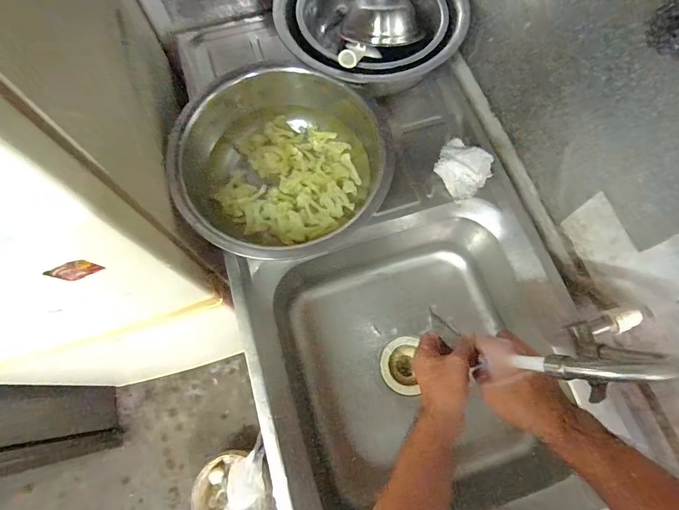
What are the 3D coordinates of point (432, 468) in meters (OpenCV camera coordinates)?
(0.096, 0.220, 0.400)

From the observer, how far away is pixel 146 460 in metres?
1.205

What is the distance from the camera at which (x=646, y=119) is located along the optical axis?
16.24 inches

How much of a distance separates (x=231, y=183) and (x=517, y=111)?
1.612 feet

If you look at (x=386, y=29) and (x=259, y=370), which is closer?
(x=259, y=370)

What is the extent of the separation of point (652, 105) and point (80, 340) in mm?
1119

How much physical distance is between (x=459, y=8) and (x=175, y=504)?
1464mm

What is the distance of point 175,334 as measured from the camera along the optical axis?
3.720ft

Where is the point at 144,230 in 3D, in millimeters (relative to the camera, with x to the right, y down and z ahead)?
(-216, -28, 426)

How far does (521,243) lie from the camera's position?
641 mm

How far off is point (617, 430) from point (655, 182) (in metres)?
0.360

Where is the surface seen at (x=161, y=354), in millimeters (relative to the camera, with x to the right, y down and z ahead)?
(-510, 286, 1109)

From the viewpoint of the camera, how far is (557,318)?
59.6 cm

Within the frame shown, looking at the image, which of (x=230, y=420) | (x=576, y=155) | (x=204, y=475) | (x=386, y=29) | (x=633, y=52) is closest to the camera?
(x=633, y=52)

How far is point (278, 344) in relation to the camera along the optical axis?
1.978 feet

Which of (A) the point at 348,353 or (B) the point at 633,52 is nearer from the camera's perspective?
(B) the point at 633,52

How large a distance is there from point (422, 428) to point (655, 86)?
436mm

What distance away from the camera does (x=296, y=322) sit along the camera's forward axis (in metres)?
0.723

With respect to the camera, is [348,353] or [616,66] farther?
[348,353]

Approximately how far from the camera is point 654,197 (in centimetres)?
42.6

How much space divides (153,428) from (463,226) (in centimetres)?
116.1

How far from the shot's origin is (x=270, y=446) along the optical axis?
539 millimetres

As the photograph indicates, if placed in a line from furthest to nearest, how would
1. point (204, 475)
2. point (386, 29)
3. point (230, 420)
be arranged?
point (230, 420)
point (204, 475)
point (386, 29)
